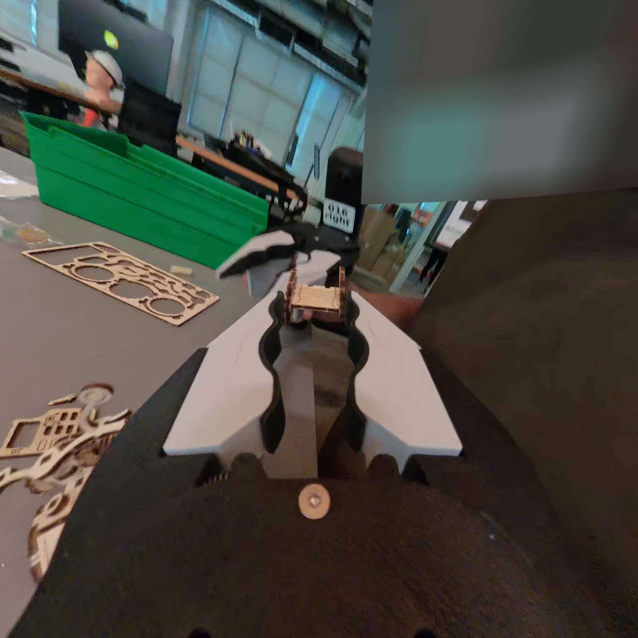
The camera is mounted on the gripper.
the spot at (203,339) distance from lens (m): 0.27
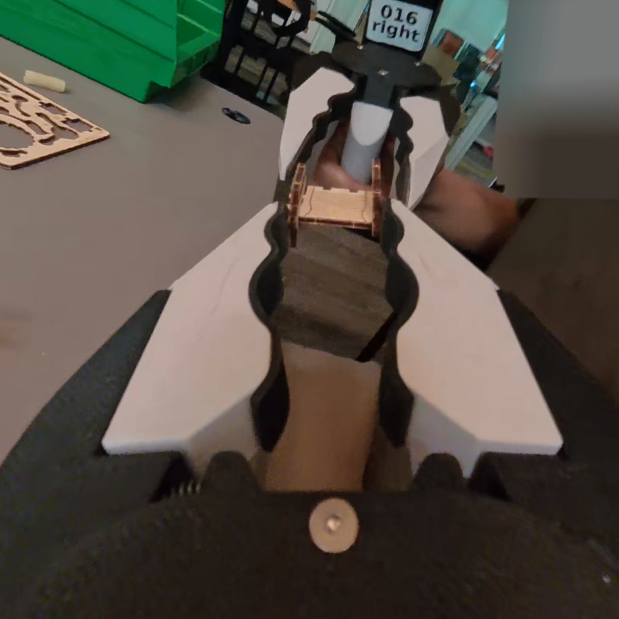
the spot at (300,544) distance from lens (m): 0.05
